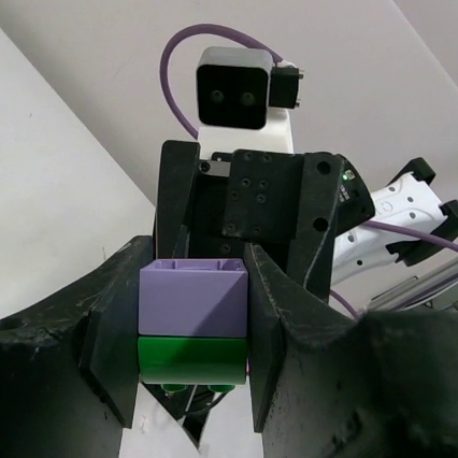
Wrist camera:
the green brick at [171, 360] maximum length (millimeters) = 30
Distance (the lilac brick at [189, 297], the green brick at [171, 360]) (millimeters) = 19
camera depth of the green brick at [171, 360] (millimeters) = 120
